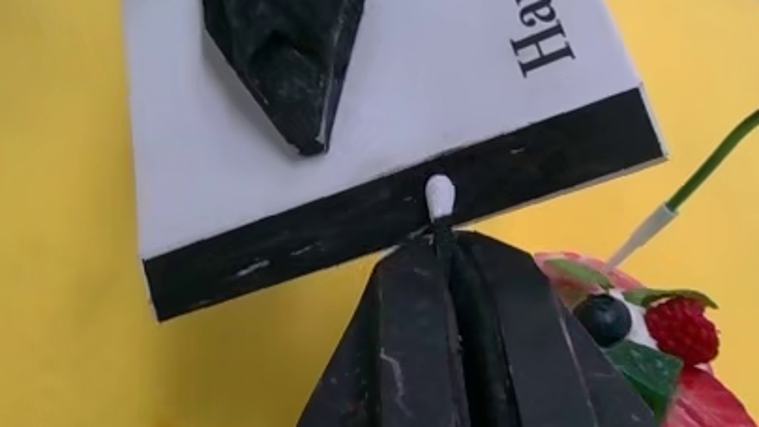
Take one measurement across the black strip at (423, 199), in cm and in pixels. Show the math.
Real size ≈ 8.9 cm
Edges: (151, 292), (651, 122)
Apparent size = √((651 − 151)² + (292 − 122)²) = 528 px
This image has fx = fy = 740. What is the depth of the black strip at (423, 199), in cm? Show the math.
Depth = focal length × real size / apparent size = 740 × 8.9 / 528 = 12.5 cm
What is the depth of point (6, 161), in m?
0.220
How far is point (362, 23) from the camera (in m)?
0.134
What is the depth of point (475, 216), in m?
0.122
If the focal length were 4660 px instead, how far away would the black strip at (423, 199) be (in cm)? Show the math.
Depth = focal length × real size / apparent size = 4660 × 8.9 / 528 = 78.5 cm
